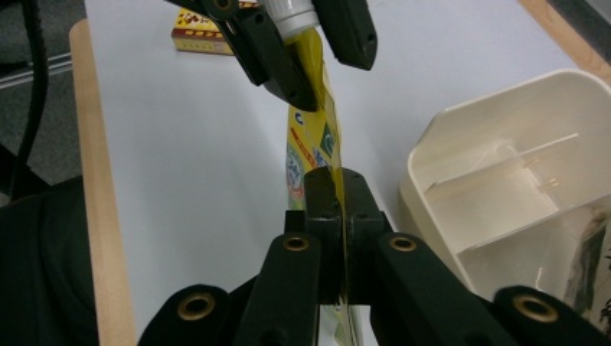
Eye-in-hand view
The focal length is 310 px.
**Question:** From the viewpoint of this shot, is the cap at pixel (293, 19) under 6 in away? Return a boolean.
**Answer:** True

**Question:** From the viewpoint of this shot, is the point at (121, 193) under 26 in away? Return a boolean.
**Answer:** True

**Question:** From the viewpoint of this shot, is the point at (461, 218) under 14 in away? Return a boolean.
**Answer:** True

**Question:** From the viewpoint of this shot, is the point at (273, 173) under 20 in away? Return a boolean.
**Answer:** True

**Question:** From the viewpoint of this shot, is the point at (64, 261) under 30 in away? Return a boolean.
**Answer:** True

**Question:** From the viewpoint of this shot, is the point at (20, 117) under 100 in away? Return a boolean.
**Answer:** True

